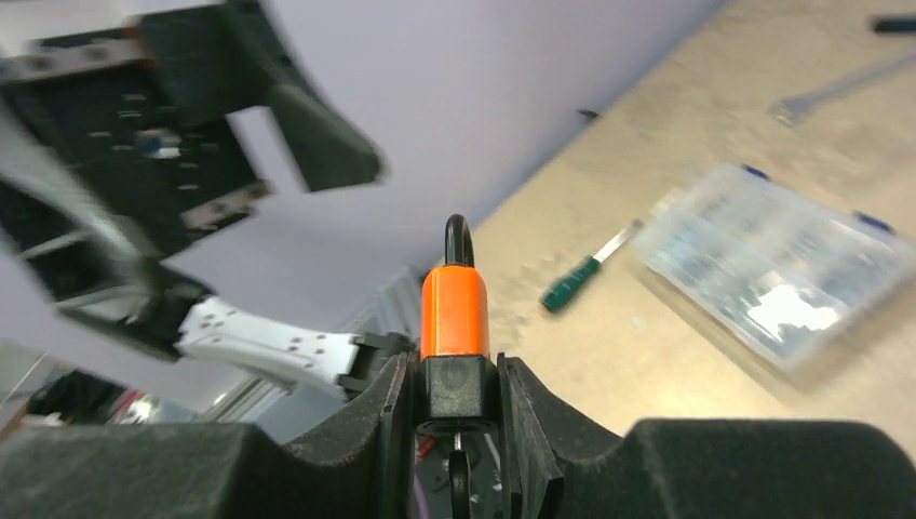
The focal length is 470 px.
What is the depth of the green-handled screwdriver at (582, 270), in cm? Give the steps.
Physical size ≈ 14.6 cm
Edge pixels: (546, 307), (626, 227)
Size in the image = √((626 − 546)² + (307 − 227)²) = 113 px
Depth = focal length × physical size / size in the image = 470 × 14.6 / 113 = 60.7 cm
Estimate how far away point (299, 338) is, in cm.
52.2
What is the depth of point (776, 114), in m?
0.547
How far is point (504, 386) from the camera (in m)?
0.113
